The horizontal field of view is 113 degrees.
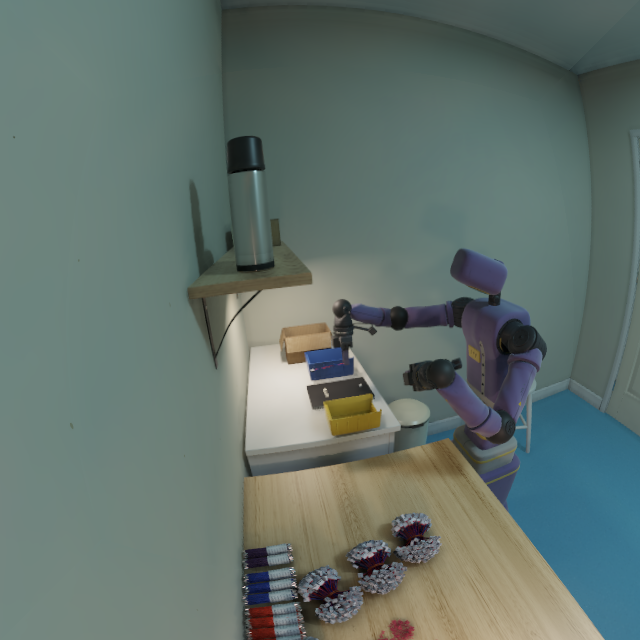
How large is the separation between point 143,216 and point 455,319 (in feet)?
3.23

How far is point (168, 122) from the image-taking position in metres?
0.43

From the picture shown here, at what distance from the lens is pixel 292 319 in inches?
61.73

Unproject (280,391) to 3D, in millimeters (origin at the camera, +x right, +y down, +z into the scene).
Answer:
(-141, 254, 1126)

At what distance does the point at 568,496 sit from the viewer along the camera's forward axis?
3.939 feet

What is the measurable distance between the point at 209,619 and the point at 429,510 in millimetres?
538

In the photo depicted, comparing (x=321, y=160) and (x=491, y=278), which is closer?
(x=491, y=278)

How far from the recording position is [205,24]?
2.212 feet

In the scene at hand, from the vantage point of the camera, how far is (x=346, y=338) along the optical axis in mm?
1031

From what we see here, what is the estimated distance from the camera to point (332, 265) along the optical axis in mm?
1521

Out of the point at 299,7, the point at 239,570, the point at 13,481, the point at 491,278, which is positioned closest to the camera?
the point at 13,481

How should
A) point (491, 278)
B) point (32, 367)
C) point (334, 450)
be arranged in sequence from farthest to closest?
point (334, 450)
point (491, 278)
point (32, 367)

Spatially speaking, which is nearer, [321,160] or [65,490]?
[65,490]

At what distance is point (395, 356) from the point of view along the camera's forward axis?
1.73 m

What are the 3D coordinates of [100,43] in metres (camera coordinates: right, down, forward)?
(-0.209, -0.264, 0.175)

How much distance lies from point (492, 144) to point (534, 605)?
1.97m

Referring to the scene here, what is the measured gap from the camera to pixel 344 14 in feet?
3.67

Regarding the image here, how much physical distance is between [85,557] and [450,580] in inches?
24.45

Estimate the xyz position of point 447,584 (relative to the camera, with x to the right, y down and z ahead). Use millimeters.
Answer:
(244, 506, 438)

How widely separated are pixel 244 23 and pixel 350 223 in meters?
1.18

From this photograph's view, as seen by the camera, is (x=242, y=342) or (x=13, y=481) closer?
(x=13, y=481)

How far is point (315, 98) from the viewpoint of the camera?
126.0 cm

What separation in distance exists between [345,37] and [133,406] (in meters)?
1.76
